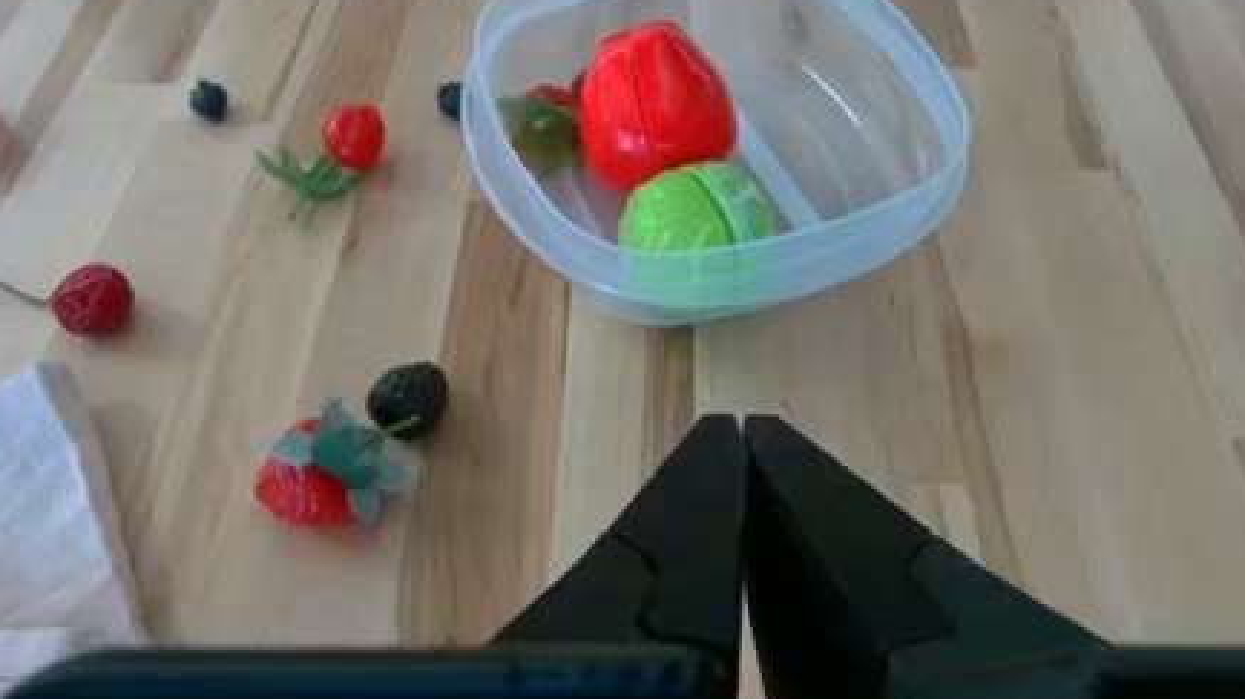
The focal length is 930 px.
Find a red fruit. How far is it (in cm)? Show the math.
Pixel: (651, 102)
Opposite edges: (575, 128), (719, 78)
Apparent size = sqrt((719 - 575)^2 + (128 - 78)^2) = 152 px
Physical size: about 5.6 cm
Distance = focal length * physical size / apparent size = 930 * 5.6 / 152 = 34.3 cm
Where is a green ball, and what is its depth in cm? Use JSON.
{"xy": [694, 211], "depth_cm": 30.2}
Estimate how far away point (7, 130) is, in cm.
38.1
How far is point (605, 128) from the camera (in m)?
0.330
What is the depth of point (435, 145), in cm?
38.5
